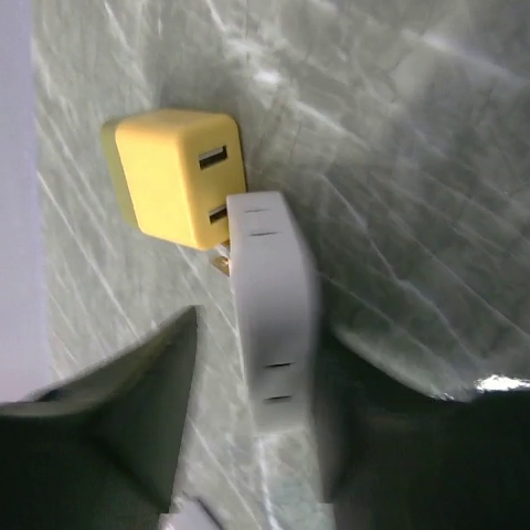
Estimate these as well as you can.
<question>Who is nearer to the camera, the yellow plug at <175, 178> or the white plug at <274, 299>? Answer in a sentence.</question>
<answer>Of the yellow plug at <175, 178> and the white plug at <274, 299>, the lower depth value goes to the white plug.</answer>
